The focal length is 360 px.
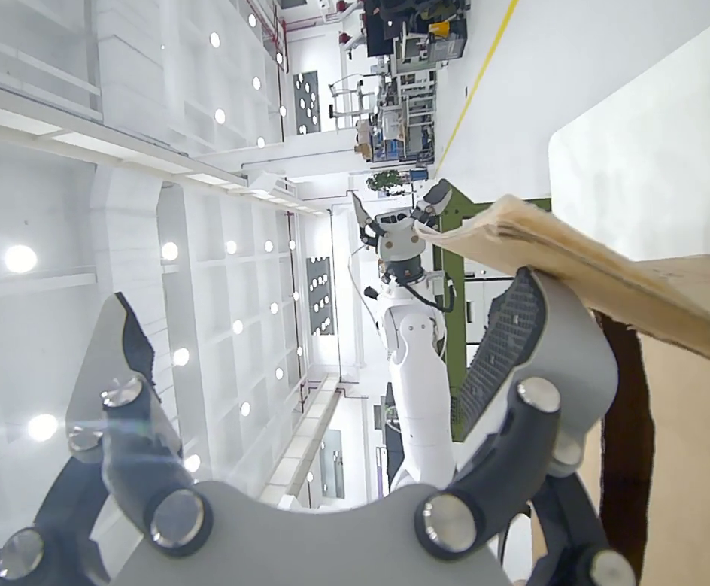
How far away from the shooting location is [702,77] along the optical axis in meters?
0.297

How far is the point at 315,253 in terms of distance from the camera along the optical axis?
24.182ft

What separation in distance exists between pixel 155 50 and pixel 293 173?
2.625 meters

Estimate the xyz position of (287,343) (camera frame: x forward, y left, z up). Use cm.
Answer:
(744.1, 144.1, -105.2)

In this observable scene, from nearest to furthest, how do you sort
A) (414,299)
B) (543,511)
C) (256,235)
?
(543,511) < (414,299) < (256,235)

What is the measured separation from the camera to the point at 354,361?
720.4 cm

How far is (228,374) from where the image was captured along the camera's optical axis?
5869mm

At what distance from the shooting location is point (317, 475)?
22.699 feet

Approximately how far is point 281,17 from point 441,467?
8.146 metres

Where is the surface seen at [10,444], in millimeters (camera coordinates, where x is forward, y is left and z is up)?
(2955, 3149, -1403)

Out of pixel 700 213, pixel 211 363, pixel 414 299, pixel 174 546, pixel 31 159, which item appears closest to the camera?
pixel 174 546

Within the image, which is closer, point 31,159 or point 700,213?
point 700,213

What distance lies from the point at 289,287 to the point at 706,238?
24.706 feet

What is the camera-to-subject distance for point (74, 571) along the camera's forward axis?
0.183ft

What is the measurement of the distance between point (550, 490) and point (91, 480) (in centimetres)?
10.0

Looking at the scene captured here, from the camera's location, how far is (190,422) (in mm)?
5205

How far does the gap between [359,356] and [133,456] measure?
7.194 meters

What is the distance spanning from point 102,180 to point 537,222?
5.008 m

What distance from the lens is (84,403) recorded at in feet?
0.259

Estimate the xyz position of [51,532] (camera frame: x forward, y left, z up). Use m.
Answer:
(0.059, 0.055, -0.044)

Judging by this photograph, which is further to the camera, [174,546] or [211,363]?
[211,363]

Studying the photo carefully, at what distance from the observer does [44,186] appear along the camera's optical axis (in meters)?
3.232

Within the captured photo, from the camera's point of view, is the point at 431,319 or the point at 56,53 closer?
the point at 431,319
